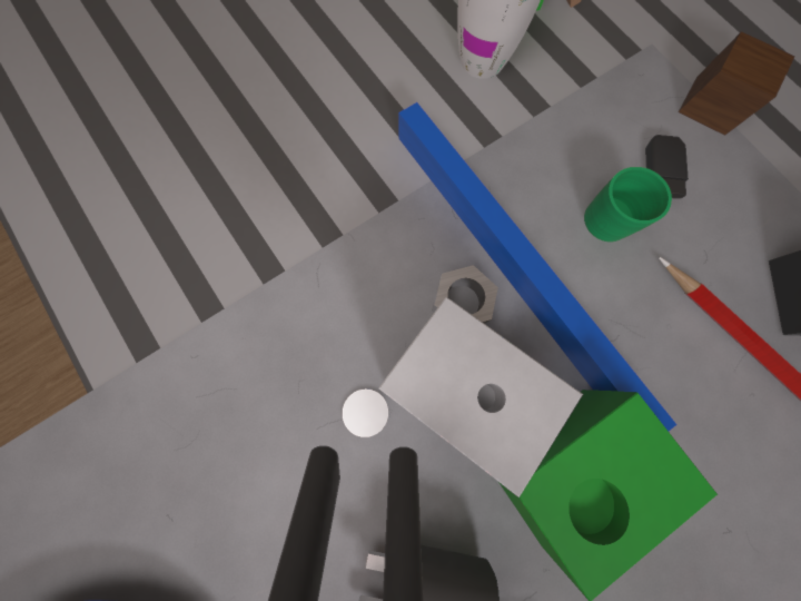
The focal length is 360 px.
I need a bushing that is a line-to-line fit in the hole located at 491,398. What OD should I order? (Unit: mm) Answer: 10
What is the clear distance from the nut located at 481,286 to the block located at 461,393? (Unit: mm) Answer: 5
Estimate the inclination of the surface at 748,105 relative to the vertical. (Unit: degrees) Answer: 0
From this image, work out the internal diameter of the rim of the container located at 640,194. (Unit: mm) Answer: 30
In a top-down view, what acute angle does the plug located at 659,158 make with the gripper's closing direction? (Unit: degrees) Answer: 85
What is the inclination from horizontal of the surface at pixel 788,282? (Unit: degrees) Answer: 90
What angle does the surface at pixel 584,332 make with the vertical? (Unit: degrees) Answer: 90
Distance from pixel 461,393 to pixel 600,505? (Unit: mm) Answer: 89
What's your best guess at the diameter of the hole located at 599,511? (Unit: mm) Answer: 25
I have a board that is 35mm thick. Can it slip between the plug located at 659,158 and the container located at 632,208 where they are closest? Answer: no
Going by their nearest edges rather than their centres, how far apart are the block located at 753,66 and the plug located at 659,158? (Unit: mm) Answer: 25
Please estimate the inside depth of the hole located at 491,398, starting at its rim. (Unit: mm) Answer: 15
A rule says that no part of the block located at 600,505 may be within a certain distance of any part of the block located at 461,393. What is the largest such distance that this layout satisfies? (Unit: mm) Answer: 6
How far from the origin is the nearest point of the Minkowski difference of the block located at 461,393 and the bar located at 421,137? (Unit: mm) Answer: 35
